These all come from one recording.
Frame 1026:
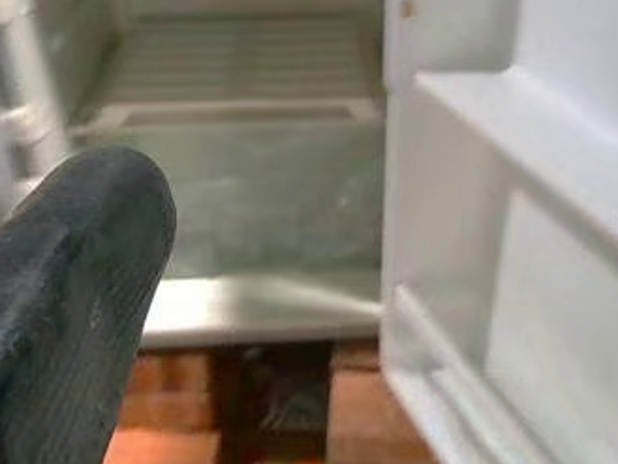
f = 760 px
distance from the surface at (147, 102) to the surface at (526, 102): 44.8 centimetres
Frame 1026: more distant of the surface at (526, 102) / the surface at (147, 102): The surface at (147, 102)
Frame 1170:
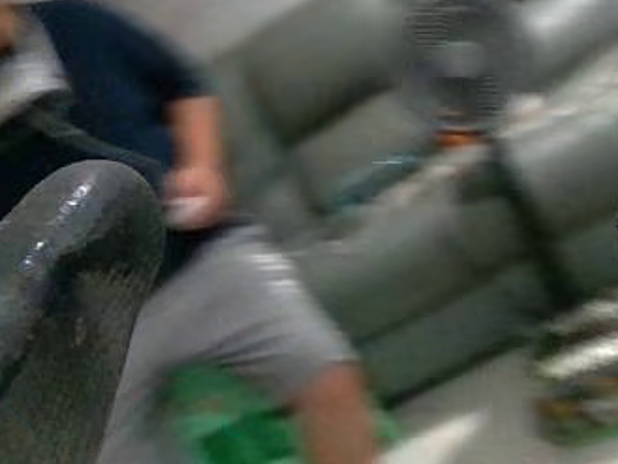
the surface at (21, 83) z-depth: 99.4 centimetres
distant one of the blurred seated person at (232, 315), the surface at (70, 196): The blurred seated person at (232, 315)
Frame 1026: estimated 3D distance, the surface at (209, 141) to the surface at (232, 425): 39.3 centimetres
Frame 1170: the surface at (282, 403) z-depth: 104.2 centimetres
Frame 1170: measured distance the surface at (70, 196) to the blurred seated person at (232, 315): 94.6 centimetres
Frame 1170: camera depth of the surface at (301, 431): 102.8 centimetres
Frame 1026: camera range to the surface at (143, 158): 9.7 centimetres
